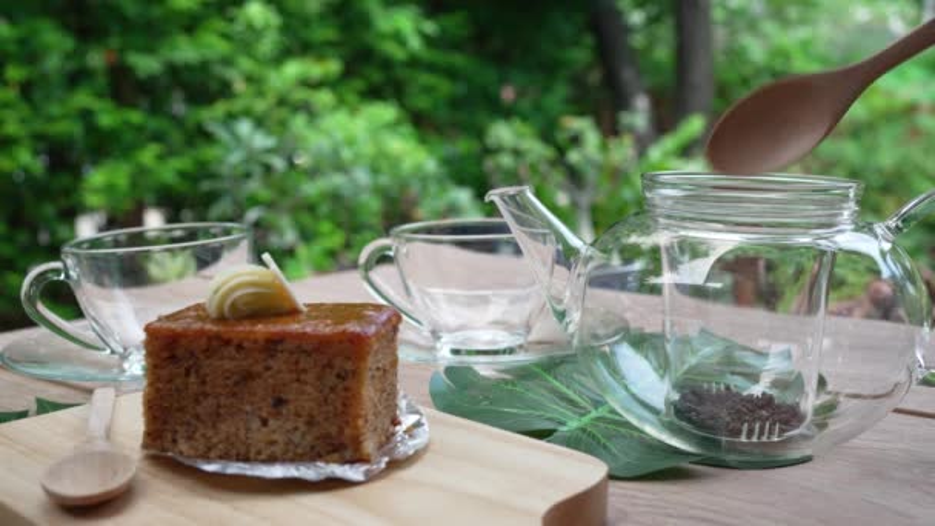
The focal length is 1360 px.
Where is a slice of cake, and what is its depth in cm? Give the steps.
Pixel: (272, 383)
Endpoints: (146, 389), (395, 377)
Size in the image = √((395 - 146)² + (389 - 377)²) = 249 px
Real size ≈ 7.9 cm
Depth = focal length · real size / size in the image = 1360 · 7.9 / 249 = 43.1 cm
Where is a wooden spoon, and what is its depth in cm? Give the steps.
Pixel: (91, 462)
Endpoints: (74, 505), (113, 388)
Size in the image = √((113 - 74)² + (505 - 388)²) = 123 px
Real size ≈ 3.7 cm
Depth = focal length · real size / size in the image = 1360 · 3.7 / 123 = 40.9 cm
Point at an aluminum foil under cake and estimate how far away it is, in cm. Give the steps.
Pixel: (325, 469)
Endpoints: (156, 454), (426, 439)
Size in the image = √((426 - 156)² + (454 - 439)²) = 270 px
Real size ≈ 8.6 cm
Depth = focal length · real size / size in the image = 1360 · 8.6 / 270 = 43.3 cm
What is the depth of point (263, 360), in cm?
42.7
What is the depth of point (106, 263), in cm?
52.5
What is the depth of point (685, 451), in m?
0.442
